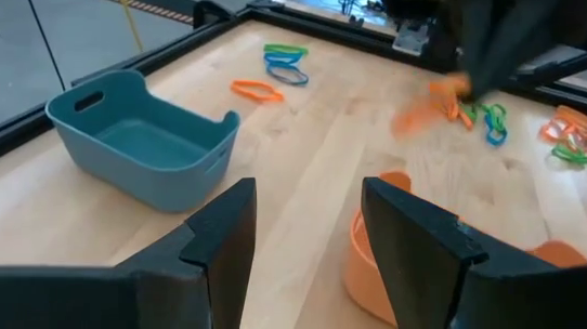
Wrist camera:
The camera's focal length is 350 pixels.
Q1. How long is the dark teal basket at its longest point? Use millimetres. A rough figure will do.
A1. Approximately 162 mm

Q2. Measure the straight-line distance from the black frame rail at (537, 84) to the dark teal basket at (149, 146). Use millimetres. A rough figure will do.
A2. Approximately 590 mm

Q3. The black frame rail at (537, 84) and the dark teal basket: which of them is farther from the lens?
A3. The black frame rail

